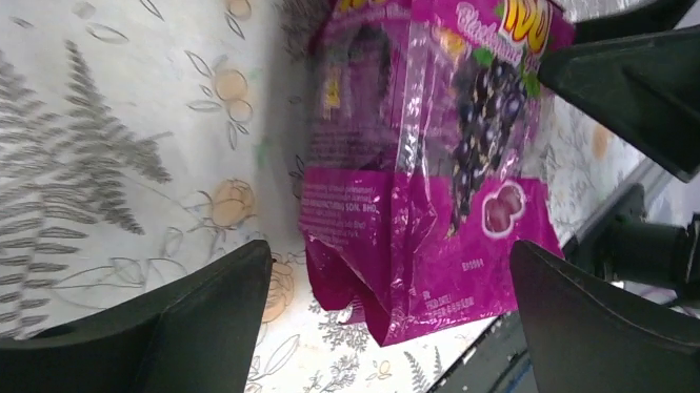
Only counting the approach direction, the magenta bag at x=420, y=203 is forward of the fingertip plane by 1.2 centimeters.
